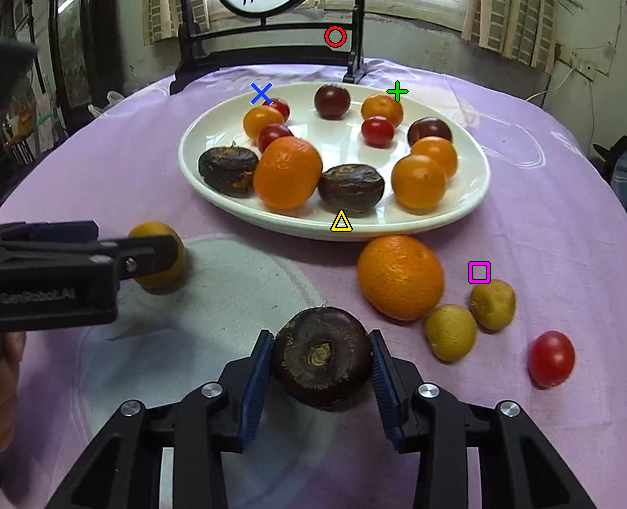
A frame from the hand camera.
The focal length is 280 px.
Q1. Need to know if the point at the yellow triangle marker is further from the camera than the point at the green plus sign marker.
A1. Nope.

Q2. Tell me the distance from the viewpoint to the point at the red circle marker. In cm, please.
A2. 83.3 centimeters.

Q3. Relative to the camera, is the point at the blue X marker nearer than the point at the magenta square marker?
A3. Nope.

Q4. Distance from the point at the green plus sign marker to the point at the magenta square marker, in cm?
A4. 33.1 centimeters.

